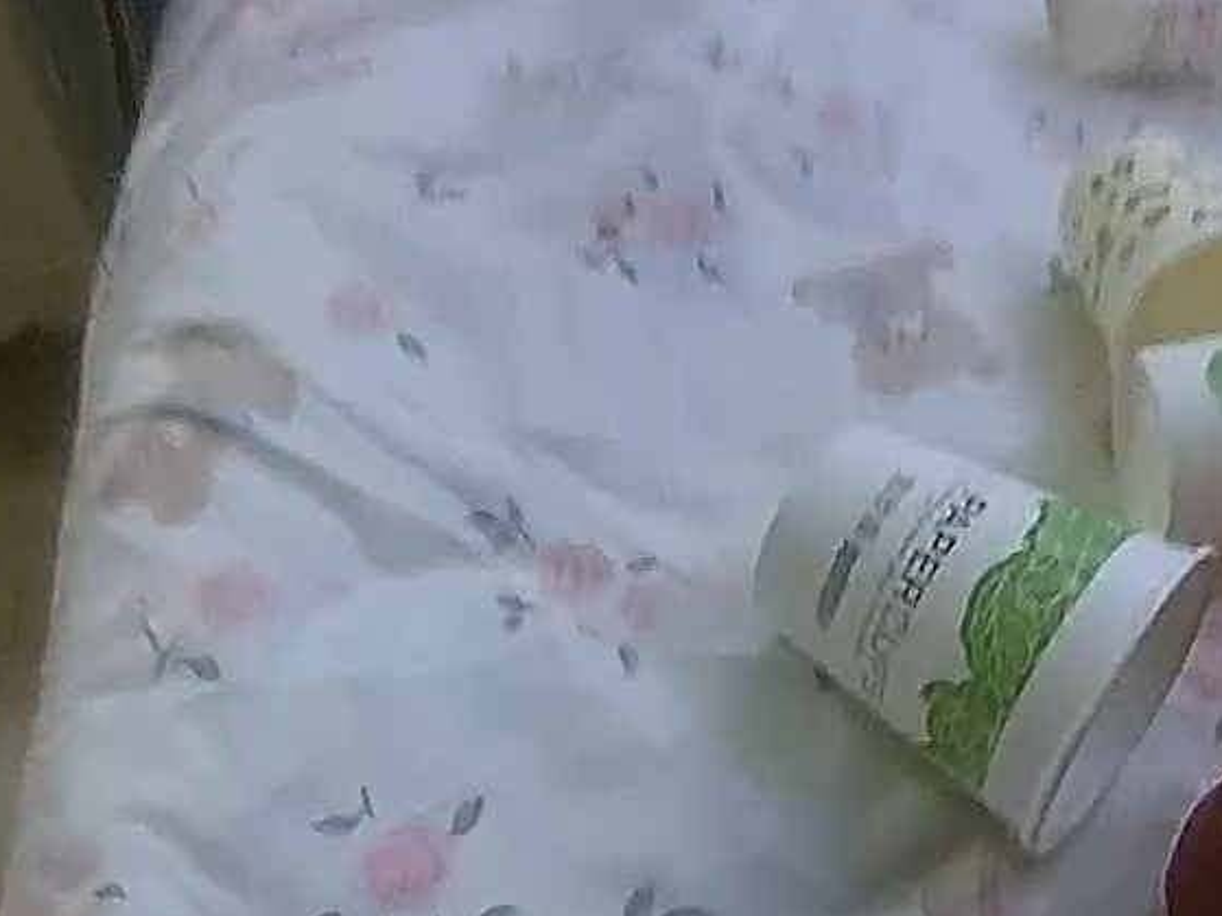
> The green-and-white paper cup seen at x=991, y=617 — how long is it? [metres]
0.096
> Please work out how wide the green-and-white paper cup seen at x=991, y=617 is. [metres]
0.057
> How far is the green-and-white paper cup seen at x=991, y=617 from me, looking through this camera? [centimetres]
25.4
